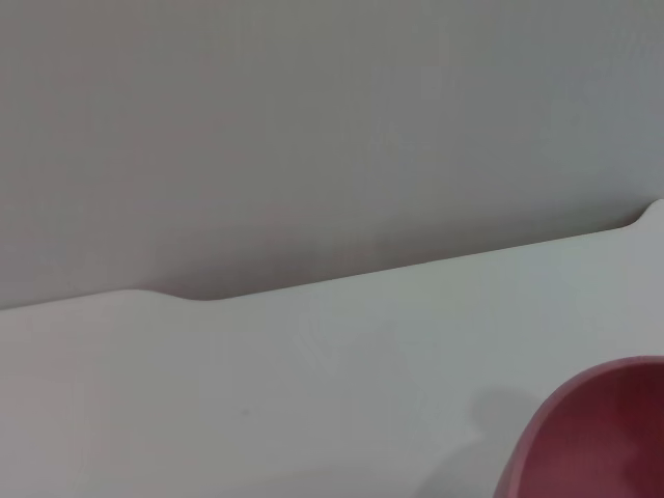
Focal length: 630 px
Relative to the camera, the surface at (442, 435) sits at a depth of 340 millimeters.
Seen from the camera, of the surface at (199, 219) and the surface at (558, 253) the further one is the surface at (558, 253).
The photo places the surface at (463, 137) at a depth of 414 millimeters.
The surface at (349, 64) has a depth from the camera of 354 millimeters.
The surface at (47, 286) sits 399 millimeters from the camera.
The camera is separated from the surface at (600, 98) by 425 millimeters.
